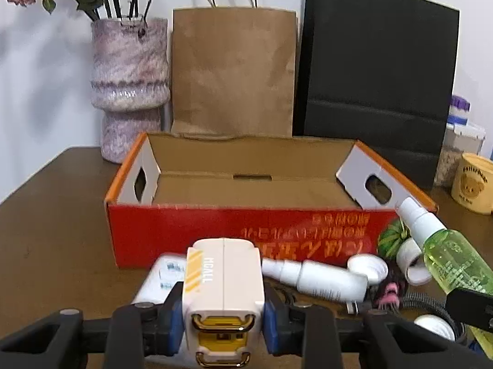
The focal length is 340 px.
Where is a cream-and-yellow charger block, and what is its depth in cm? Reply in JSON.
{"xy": [223, 286], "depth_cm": 13.0}
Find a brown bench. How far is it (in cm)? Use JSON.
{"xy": [33, 248], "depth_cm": 33.4}
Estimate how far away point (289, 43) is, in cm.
50.8
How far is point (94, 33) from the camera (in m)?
0.456
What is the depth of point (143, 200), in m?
0.397
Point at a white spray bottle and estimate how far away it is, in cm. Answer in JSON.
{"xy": [323, 277], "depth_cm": 28.1}
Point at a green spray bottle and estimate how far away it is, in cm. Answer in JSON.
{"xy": [456, 261], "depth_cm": 16.5}
